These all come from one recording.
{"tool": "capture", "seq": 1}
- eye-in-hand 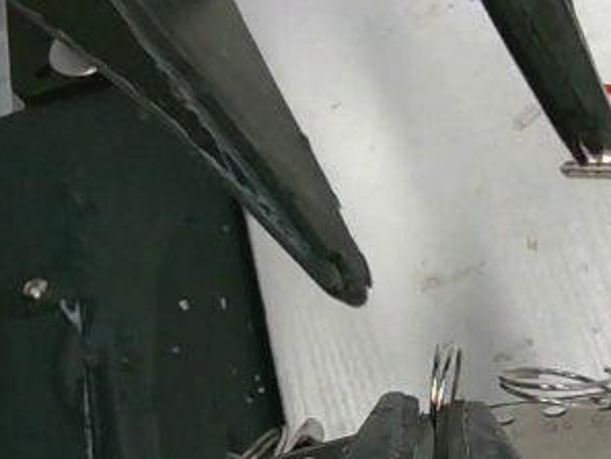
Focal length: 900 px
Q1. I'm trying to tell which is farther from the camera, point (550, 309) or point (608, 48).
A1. point (608, 48)

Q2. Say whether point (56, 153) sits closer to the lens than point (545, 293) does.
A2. no

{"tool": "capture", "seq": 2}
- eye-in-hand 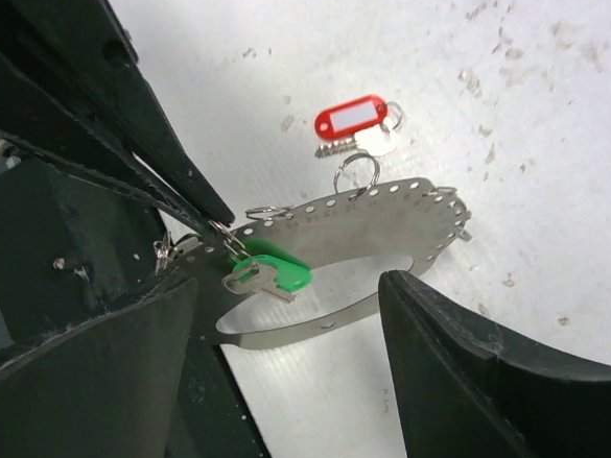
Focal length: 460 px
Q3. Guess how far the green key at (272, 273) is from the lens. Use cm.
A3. 22

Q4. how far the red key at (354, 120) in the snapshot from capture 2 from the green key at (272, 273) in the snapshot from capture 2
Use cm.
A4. 14

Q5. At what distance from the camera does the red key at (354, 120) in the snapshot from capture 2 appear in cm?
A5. 30

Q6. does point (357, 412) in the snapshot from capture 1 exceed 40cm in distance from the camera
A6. no

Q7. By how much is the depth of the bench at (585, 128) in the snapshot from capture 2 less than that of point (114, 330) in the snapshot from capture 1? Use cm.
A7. 5

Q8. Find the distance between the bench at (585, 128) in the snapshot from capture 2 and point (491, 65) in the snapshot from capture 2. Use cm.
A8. 7

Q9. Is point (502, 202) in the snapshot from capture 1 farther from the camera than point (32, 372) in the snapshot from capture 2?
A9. yes

